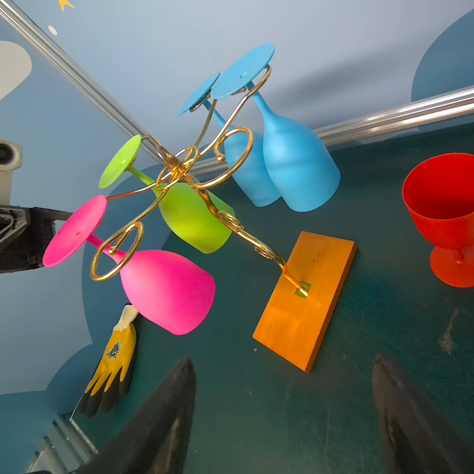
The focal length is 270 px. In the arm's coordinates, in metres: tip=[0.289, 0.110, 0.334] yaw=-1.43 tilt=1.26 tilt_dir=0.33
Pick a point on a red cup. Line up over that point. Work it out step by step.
Red cup: pixel (451, 185)
Going straight down, the gripper lands at: (425, 451)
Offset right in the picture ≈ 0.125 m
Offset up in the picture ≈ 0.218 m
Picture right, in the arm's axes = (cos(yaw), sin(yaw)) = (cos(-1.43), sin(-1.43)) = (0.140, -0.990)
Picture up, in the arm's axes = (-sin(yaw), cos(yaw)) = (0.990, 0.140)
Move = offset right * picture right + offset up * picture up = 0.125 * (0.140, -0.990) + 0.218 * (0.990, 0.140) = (0.233, -0.093) m
Goal = tip + move = (0.289, 0.110) + (0.233, -0.093) = (0.522, 0.017) m
Distance to move = sqrt(0.233^2 + (-0.093)^2) = 0.251 m
Lined up before moving (within 0.02 m)? 0.251 >= 0.02, so no
